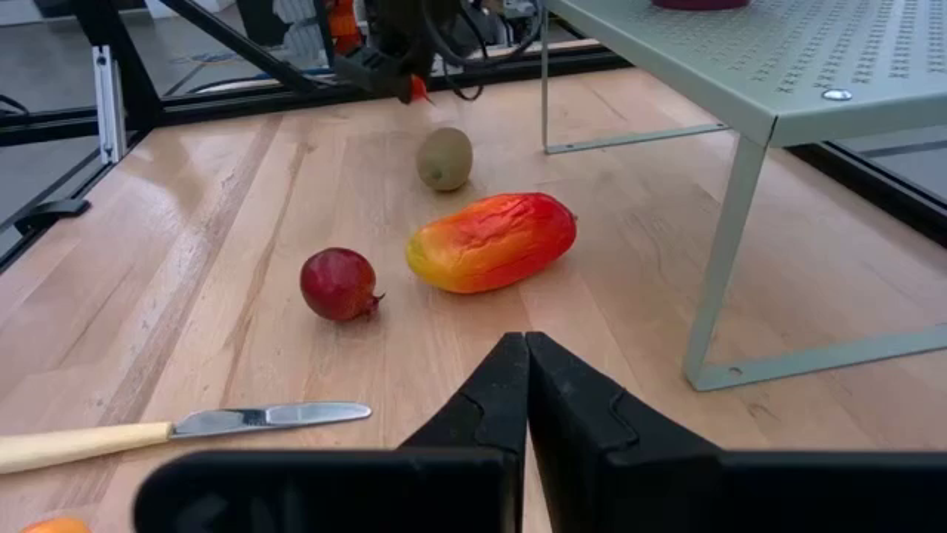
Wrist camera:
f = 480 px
how far ahead of the gripper tips is the red fruit at (336,276) along its axis
Use a full sentence.
=> The forward offset of the red fruit at (336,276) from the gripper's fingertips along the tool axis is 0.188 metres.
Give the horizontal offset in the image from the fingertips to the red fruit at (336,276). Use a full sentence.
=> The lateral shift required before the jaws line up with the red fruit at (336,276) is 0.101 metres left.
Is the fingertip distance to the knife shorter than 0.2 metres? Return a boolean.
=> false
